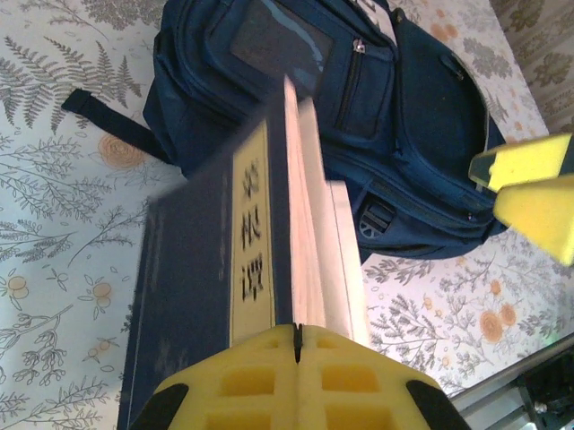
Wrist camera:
Estimate, in the real 3D scene, the distance from point (451, 212) to point (445, 80).
A. 327 mm
B. 172 mm
C. 48 mm
D. 91 mm
-> B.
Tell me the distance from the viewpoint to point (445, 80).
A. 109 mm
B. 56 mm
C. 213 mm
D. 415 mm
-> D.
What distance is point (78, 373) from the camera at?
A. 57 mm
B. 121 mm
C. 260 mm
-> C.
Point (6, 123) closer than point (451, 212)?
A. Yes
B. No
-> A.
